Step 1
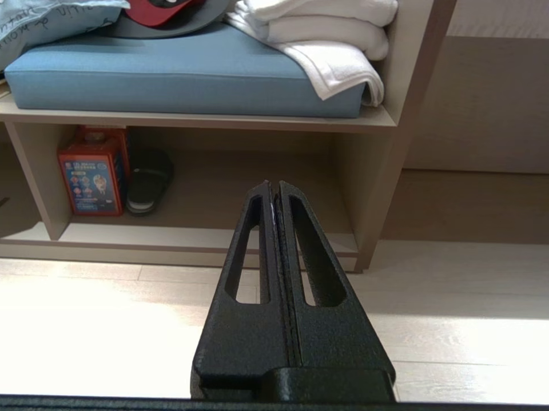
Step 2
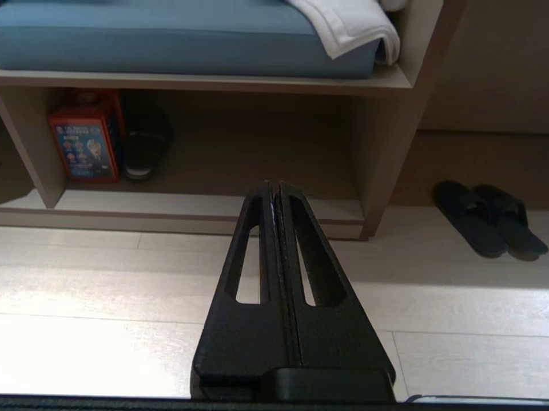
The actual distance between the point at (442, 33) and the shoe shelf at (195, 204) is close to 61.9 cm.
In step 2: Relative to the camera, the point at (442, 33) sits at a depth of 63.0 cm.
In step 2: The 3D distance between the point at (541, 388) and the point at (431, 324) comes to 21.0 cm.
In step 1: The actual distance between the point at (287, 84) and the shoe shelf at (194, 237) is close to 45.6 cm.
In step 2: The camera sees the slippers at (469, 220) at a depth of 102.5 cm.
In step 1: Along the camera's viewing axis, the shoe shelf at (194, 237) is 95.9 cm out.
